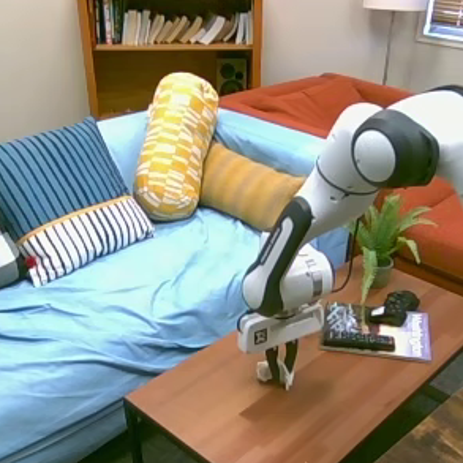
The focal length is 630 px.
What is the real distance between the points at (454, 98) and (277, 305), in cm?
44.2
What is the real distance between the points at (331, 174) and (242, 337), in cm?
42.2
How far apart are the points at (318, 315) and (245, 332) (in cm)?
17.7
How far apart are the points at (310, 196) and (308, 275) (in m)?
0.181
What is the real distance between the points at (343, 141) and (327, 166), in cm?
5.3
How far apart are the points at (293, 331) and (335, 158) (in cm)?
45.7
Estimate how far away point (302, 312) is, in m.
1.305
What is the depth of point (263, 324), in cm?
127.6
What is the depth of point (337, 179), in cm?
96.6
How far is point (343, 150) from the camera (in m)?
0.937
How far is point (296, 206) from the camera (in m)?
1.009
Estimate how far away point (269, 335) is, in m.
1.296
